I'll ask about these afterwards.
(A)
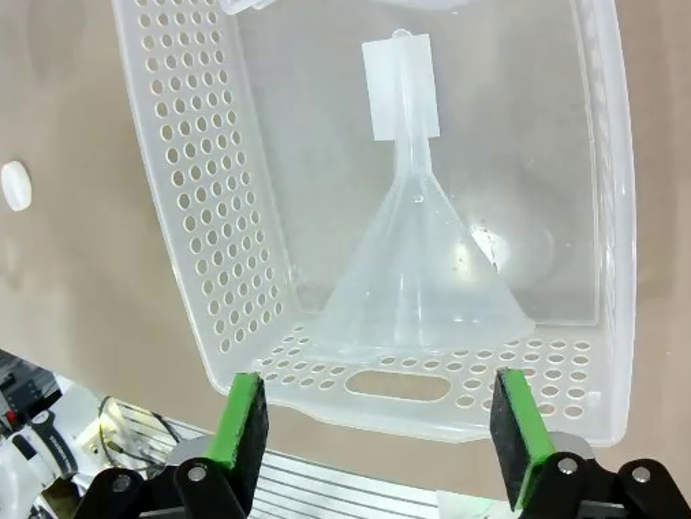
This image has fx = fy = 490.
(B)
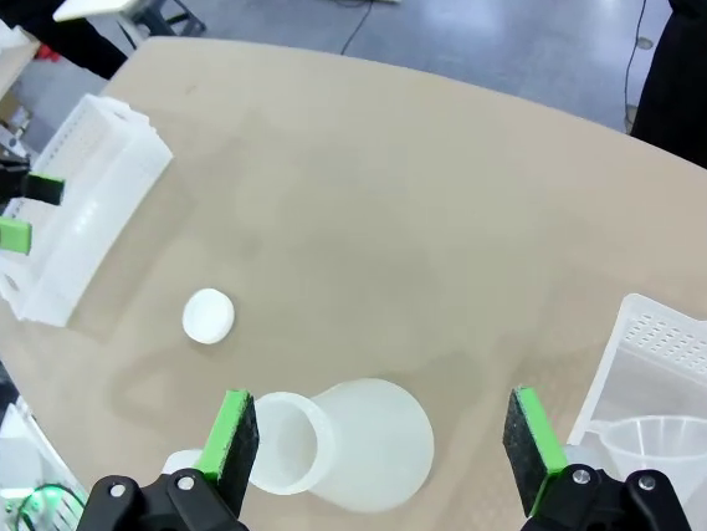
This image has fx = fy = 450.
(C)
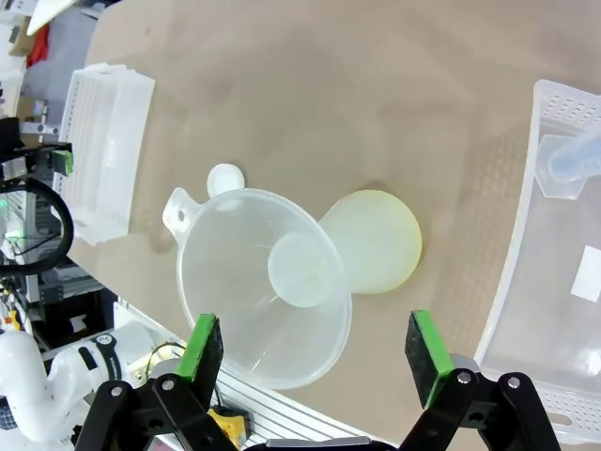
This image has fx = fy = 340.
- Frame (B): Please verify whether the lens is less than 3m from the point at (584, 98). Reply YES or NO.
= YES
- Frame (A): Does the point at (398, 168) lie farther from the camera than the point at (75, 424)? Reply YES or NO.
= NO
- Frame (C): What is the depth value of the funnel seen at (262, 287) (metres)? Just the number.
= 0.203
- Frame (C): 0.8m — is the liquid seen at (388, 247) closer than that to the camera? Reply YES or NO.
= YES
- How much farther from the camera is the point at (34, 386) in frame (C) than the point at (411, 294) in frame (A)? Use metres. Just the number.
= 0.175
